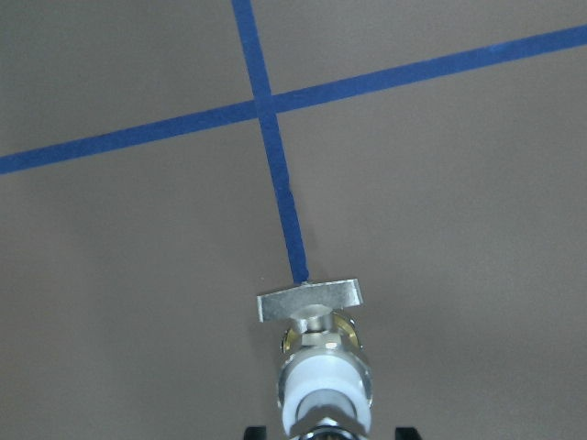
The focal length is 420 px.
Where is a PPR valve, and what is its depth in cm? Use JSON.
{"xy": [325, 393], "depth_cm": 16.4}
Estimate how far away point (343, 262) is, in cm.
24.6
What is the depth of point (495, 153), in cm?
23.1
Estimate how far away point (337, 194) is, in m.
0.24
